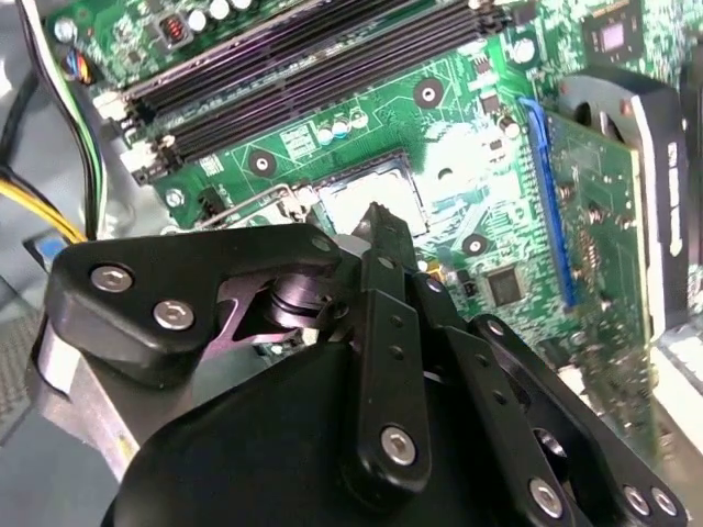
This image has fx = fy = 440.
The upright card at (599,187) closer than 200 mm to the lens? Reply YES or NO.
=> YES
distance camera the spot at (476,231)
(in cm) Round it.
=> 21 cm
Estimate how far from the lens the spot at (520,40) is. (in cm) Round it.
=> 16 cm
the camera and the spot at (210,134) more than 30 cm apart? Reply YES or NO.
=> NO
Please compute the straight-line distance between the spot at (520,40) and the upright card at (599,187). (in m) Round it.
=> 0.07 m
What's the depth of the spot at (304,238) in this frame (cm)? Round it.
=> 12 cm
